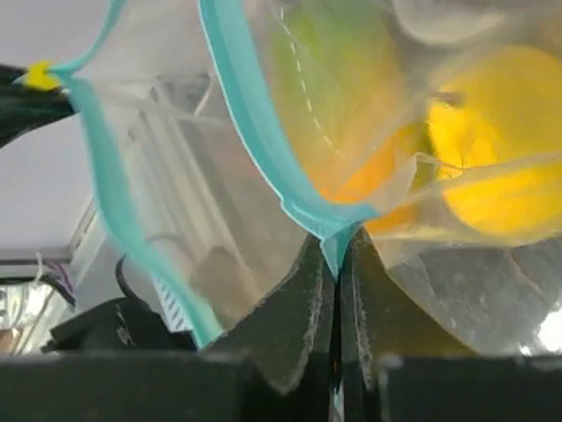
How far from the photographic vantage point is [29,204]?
755 mm

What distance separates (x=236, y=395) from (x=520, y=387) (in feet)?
0.049

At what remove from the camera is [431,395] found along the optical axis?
0.107ft

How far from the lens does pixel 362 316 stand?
0.090 metres

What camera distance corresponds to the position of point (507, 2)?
1.171ft

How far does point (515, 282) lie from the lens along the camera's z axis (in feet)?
1.160

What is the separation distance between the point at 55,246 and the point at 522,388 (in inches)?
33.34

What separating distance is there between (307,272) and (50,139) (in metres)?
0.639

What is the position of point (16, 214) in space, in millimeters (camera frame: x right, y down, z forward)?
(-300, 2, 759)

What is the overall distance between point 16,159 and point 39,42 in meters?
0.150

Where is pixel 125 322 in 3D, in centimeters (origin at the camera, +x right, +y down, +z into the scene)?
(-10.4, 7.4, 44.9)

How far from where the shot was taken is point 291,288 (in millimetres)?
103

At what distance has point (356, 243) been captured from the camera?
0.126 m

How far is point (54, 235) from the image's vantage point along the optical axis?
0.811 meters

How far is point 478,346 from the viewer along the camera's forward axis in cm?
37.2

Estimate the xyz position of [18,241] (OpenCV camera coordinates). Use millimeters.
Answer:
(-311, 35, 796)
